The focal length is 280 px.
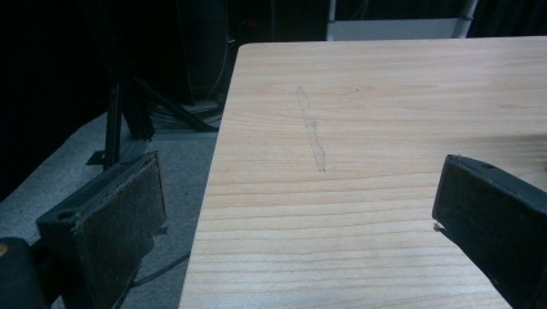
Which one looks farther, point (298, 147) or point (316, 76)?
point (316, 76)

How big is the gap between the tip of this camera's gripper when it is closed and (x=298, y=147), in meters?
0.179

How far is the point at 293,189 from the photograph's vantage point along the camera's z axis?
9.83 inches

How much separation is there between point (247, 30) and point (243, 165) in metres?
1.305

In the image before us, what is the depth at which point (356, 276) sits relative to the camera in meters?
0.190

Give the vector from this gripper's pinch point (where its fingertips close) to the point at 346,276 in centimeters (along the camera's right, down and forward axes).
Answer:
(4.0, 7.6, 7.7)

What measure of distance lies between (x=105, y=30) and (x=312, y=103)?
3.142ft

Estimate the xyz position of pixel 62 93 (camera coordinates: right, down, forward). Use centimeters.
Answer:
(-96.4, -28.1, 126.8)

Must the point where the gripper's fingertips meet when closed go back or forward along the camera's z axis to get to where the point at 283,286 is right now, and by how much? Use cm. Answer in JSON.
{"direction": "forward", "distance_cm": 7.3}

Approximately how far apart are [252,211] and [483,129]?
0.266 meters

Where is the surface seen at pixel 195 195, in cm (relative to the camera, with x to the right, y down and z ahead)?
(-32.4, 16.7, 115.9)

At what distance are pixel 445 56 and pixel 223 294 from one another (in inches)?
18.69

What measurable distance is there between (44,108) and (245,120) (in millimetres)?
1302

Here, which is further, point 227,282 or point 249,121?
point 249,121

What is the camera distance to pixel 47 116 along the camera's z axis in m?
1.217

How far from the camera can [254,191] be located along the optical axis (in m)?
0.249

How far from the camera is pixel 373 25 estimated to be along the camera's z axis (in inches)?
43.89

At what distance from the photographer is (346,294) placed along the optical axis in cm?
18.1

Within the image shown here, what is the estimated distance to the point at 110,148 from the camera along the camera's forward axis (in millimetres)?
1067

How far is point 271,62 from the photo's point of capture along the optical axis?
1.465ft

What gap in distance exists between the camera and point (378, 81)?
0.387m

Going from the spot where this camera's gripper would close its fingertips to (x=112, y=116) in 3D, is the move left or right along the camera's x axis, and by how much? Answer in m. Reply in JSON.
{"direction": "left", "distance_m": 0.627}

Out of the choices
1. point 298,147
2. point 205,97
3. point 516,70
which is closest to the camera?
point 298,147

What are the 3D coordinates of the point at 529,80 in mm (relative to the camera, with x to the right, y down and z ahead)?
(346, -101, 377)

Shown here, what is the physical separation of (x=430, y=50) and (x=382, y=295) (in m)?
0.429

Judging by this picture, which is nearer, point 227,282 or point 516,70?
point 227,282

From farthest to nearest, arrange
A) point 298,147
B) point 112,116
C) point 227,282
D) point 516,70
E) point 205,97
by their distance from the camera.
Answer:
point 205,97 > point 112,116 > point 516,70 > point 298,147 > point 227,282
